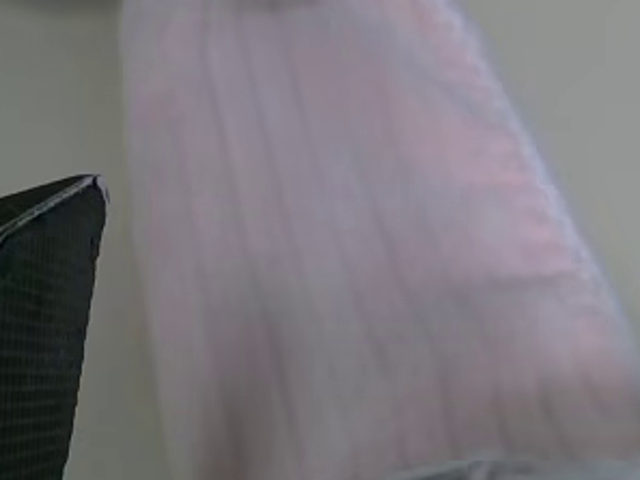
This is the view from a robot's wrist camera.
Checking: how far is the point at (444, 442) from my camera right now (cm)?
18.3cm
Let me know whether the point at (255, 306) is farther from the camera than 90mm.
Yes
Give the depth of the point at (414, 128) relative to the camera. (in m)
0.239m
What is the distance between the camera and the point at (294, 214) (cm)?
21.2cm
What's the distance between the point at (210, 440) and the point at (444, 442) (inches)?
1.9in
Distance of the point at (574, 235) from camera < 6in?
No
